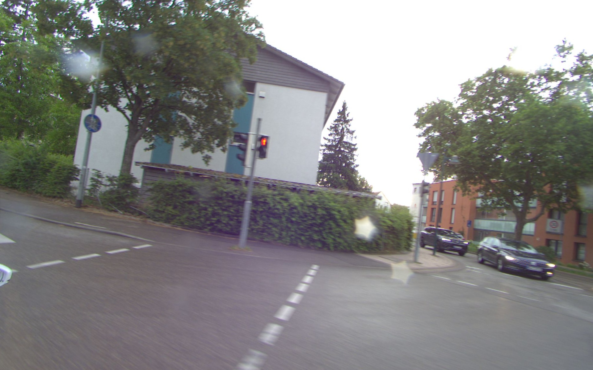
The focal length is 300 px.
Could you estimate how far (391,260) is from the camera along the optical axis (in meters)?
10.9

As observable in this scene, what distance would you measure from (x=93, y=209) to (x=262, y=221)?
18.9 ft

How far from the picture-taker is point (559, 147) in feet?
56.7

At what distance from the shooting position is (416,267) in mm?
10218

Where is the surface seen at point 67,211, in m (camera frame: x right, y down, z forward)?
(-6.93, 0.53, 9.18)

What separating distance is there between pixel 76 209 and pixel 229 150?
7.99m

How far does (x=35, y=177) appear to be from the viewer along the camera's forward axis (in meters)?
11.7

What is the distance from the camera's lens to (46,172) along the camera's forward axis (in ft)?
38.0

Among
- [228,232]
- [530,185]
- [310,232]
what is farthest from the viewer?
[530,185]

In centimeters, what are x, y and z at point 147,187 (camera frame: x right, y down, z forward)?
(-601, -22, 1215)

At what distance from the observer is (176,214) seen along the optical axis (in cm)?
974

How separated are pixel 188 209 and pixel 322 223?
15.0 ft

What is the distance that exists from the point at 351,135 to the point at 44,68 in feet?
112

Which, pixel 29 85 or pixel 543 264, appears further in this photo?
pixel 29 85

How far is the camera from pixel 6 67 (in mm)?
26629

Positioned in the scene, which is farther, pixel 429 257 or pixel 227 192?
pixel 429 257

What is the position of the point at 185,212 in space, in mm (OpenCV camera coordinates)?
(-3643, 591, 9888)

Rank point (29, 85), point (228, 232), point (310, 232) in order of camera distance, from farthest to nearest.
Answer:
point (29, 85) > point (310, 232) > point (228, 232)

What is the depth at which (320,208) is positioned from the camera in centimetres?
1068

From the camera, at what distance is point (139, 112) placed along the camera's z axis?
1159 centimetres

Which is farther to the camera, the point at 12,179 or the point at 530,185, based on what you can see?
the point at 530,185

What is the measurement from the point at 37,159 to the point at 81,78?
3815mm

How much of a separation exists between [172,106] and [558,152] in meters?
21.2
